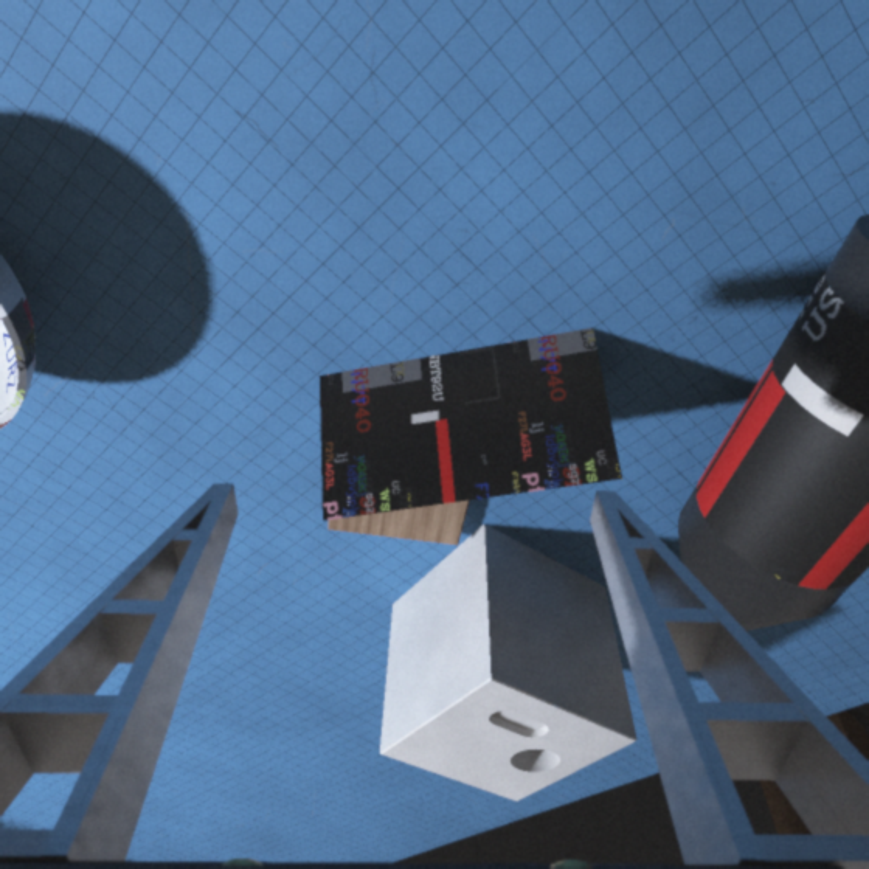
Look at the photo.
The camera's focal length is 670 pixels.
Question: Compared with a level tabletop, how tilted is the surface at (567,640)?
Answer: 90 deg

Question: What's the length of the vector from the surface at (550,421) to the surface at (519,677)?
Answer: 3.6 inches

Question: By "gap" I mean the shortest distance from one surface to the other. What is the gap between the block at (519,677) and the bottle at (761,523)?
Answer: 0.8 inches

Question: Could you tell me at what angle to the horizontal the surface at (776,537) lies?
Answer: 36 deg

